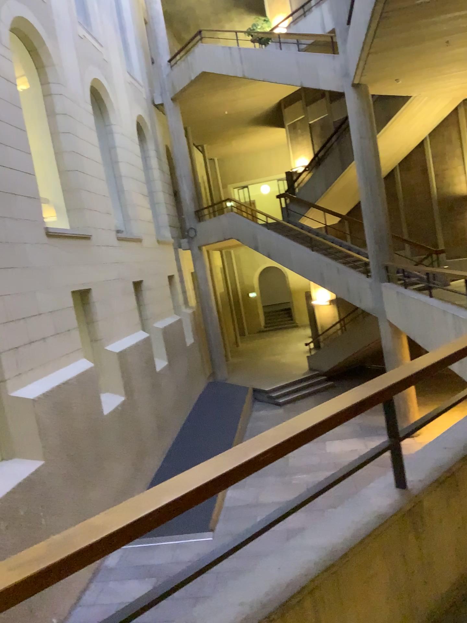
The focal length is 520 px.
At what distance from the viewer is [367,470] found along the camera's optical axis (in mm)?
2033

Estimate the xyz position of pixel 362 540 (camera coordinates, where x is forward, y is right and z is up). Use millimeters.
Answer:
(1789, 450, -814)

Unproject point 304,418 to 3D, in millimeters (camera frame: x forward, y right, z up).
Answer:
(1695, 235, -373)

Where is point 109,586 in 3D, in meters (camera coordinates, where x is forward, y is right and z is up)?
(1.29, -0.31, -0.70)

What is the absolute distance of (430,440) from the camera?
7.84ft

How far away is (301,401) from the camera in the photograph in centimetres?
190

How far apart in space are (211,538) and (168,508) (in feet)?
0.82

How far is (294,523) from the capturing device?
1.85m

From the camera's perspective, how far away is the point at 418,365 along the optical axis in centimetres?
212

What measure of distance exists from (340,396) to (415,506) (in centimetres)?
57

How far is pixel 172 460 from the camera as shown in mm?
1505

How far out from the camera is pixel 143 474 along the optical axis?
1.42 metres

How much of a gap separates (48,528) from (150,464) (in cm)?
33

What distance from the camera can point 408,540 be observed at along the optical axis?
1.95m

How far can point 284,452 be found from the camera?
1.60 m

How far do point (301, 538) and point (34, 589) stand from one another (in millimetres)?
1005
